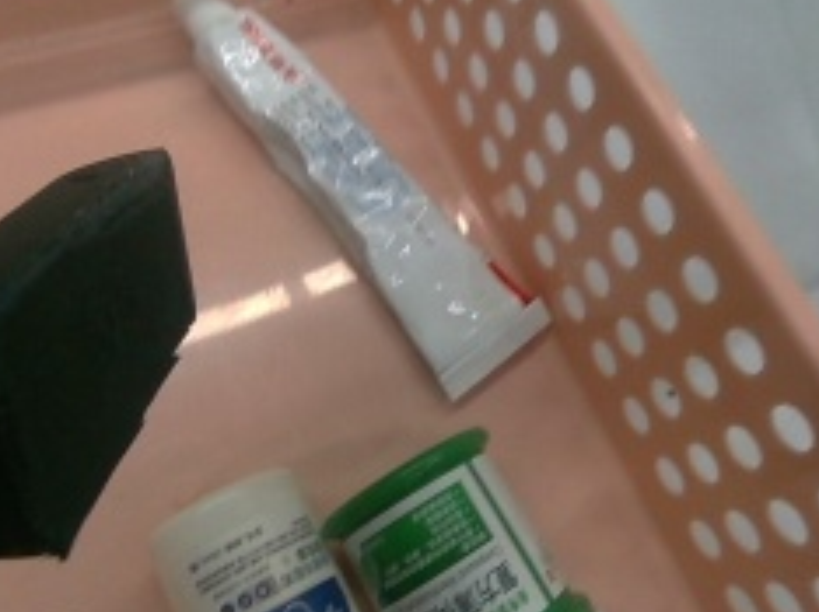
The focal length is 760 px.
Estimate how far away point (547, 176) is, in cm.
17.7
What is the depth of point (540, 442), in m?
0.19
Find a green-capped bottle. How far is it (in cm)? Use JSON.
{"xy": [449, 550], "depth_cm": 14.0}
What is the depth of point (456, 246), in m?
0.19
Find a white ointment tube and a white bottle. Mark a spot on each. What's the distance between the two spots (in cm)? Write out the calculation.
White ointment tube: at (341, 173), depth ~ 19.3 cm
White bottle: at (250, 564), depth ~ 13.9 cm
Difference across the image ~ 7.7 cm
Depth difference = 19.3 - 13.9 = 5.4 cm
Straight-line distance = sqrt(difference across the image**2 + depth difference**2) = sqrt(7.7**2 + 5.4**2) = 9.4 cm
